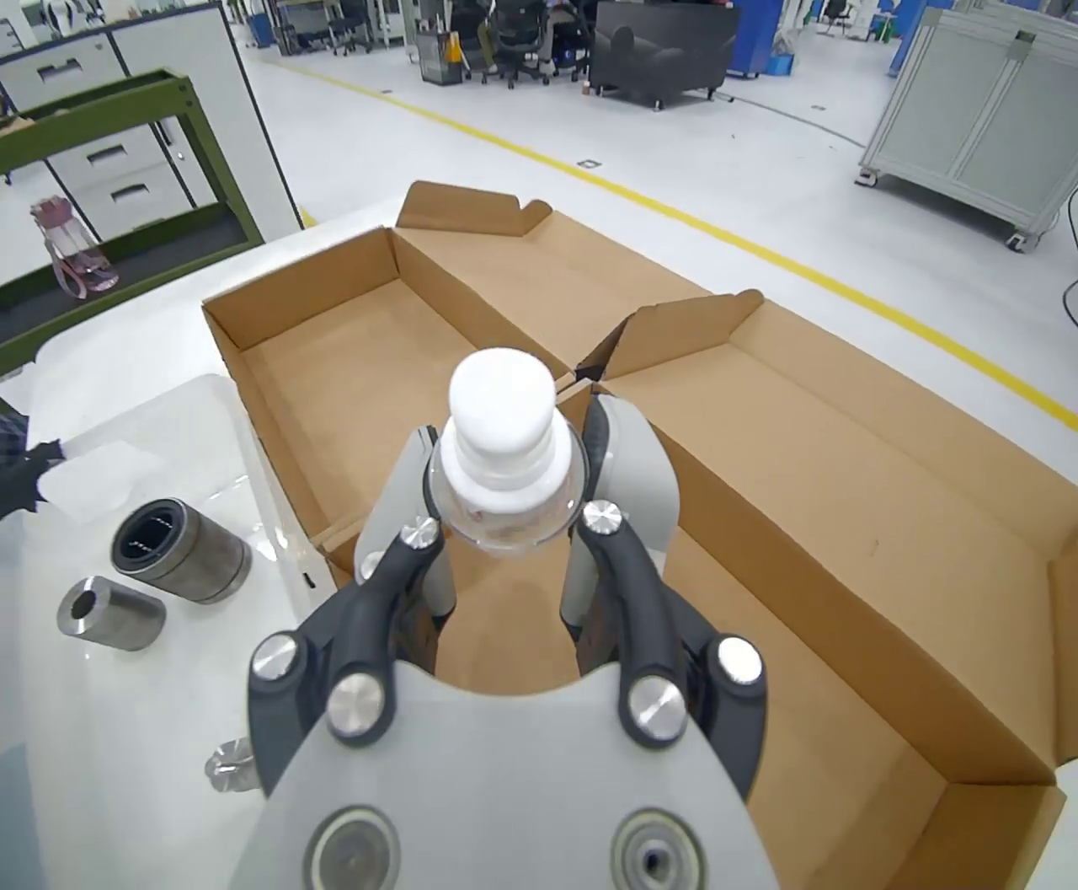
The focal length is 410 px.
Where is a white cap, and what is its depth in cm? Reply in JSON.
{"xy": [500, 440], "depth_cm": 7.3}
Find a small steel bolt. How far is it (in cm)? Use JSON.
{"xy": [226, 766], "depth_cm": 19.3}
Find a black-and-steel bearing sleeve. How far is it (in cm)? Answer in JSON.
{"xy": [182, 548], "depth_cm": 24.0}
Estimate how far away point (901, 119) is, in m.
1.891
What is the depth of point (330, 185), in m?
2.194
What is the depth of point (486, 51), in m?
3.404
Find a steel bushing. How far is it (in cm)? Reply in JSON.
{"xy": [109, 613], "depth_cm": 23.7}
